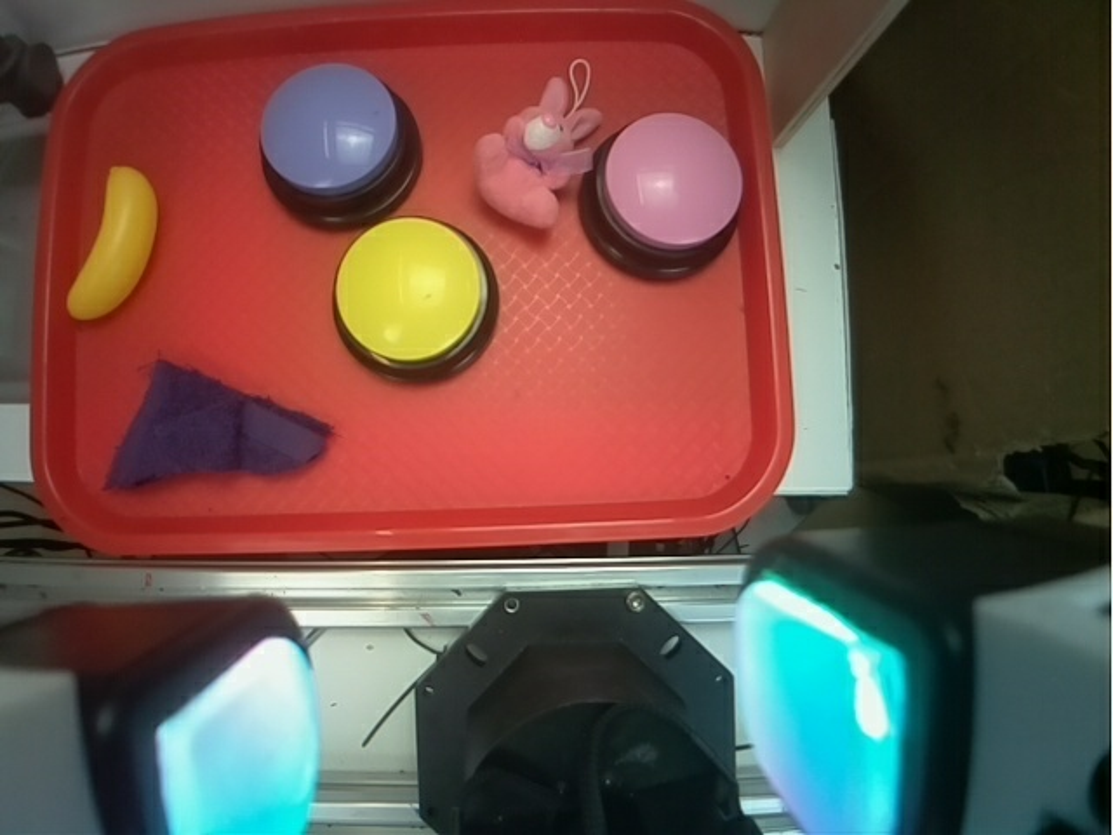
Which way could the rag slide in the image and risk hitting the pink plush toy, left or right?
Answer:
right
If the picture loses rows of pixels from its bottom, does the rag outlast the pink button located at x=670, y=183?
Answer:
no
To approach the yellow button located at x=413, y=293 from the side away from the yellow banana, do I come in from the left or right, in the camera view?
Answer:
right
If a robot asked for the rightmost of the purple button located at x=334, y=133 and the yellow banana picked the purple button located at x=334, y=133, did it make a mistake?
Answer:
no
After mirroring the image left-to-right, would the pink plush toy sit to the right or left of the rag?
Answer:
left
